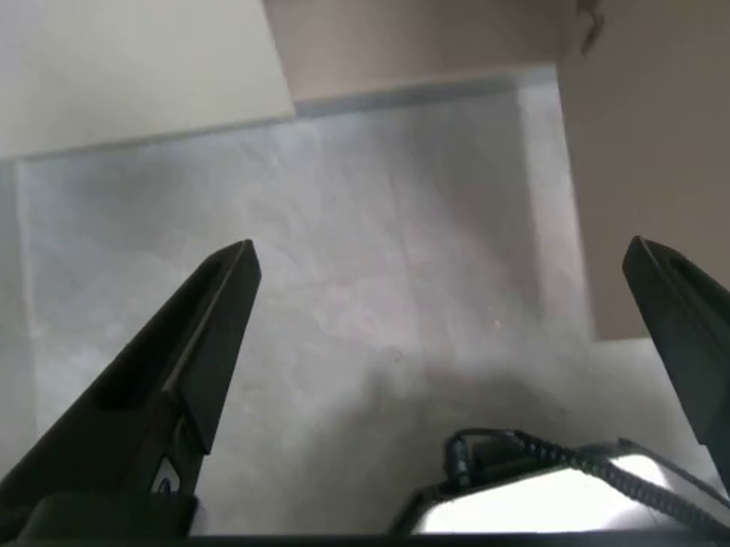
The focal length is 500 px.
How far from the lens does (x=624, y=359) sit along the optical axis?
29.06 inches

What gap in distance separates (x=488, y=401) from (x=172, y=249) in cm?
53.0

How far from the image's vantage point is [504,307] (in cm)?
75.7

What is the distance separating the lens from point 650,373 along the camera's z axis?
28.94 inches

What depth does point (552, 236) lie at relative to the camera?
77.5 centimetres

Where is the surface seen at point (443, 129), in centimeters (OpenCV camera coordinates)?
(12.5, -23.0, 78.1)

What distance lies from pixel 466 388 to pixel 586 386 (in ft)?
0.63

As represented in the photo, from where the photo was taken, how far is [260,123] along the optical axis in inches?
30.12

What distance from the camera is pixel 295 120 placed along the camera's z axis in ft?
2.51

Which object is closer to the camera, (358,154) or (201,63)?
(201,63)

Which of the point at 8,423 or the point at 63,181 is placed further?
the point at 63,181

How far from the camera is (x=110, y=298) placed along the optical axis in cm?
74.7

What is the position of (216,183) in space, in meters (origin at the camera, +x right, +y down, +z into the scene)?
(-0.225, -0.137, 0.764)

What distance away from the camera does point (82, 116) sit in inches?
22.58

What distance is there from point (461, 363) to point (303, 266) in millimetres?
284

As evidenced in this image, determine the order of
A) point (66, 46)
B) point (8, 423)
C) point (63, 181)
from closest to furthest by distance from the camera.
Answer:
point (66, 46), point (8, 423), point (63, 181)

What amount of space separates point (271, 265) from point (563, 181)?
0.49 meters

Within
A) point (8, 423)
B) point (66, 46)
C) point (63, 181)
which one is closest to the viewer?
point (66, 46)

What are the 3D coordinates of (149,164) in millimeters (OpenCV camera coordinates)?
(-326, -164, 767)

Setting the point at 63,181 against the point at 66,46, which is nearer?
the point at 66,46

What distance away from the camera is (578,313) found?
74.8 centimetres

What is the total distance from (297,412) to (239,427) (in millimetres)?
86

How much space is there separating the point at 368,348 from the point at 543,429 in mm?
297
